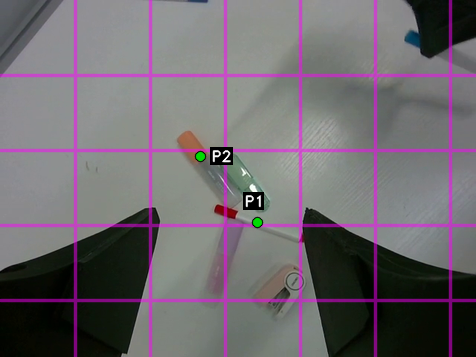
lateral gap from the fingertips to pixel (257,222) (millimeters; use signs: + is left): -30
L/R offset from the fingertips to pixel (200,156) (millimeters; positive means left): +45
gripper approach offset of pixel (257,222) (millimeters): 118
